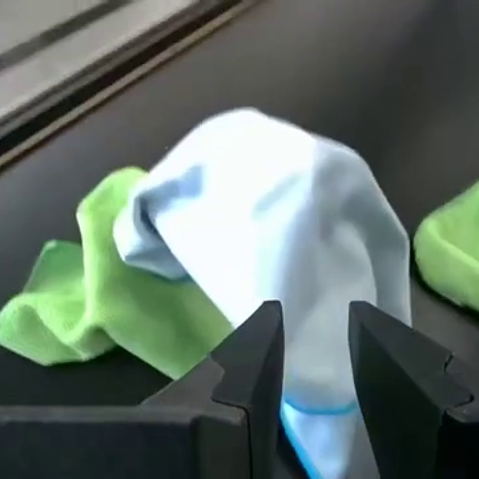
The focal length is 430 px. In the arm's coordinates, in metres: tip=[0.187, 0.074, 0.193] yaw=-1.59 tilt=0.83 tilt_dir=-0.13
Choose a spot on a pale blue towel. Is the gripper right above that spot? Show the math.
Pale blue towel: at (274, 212)
Going straight down, the gripper lands at: (258, 409)
Error right in the picture ≈ -0.003 m
Error up in the picture ≈ 0.076 m
Picture right, in the arm's axes = (cos(yaw), sin(yaw)) = (cos(-1.59), sin(-1.59)) = (-0.019, -1.000)
Picture up, in the arm's axes = (-sin(yaw), cos(yaw)) = (1.000, -0.019)
Move = error right × picture right + error up × picture up = -0.003 × (-0.019, -1.000) + 0.076 × (1.000, -0.019) = (0.076, 0.002) m
Goal = tip + move = (0.187, 0.074) + (0.076, 0.002) = (0.263, 0.076) m
Length of the move = √(0.076² + 0.002²) = 0.076 m
Lined up (within 0.02 m)? 0.076 ≥ 0.02, so no
